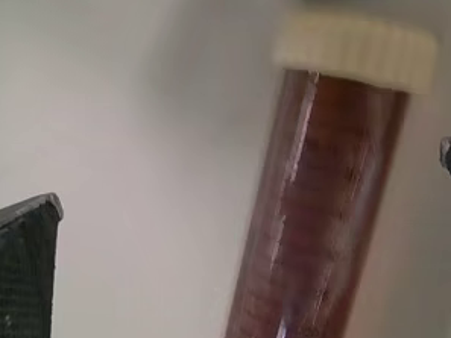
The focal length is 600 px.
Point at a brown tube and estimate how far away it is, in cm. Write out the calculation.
Position in the image: (336, 128)
Opposite edges: (244, 250), (358, 277)
Apparent span = sqrt((358 - 244)**2 + (277 - 250)**2) = 117 px
Actual span ~ 2.6 cm
Depth = focal length * actual span / apparent span = 600 * 2.6 / 117 = 13.3 cm
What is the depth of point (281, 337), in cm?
13.2
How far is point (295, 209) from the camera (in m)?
0.128
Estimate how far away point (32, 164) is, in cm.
18.4
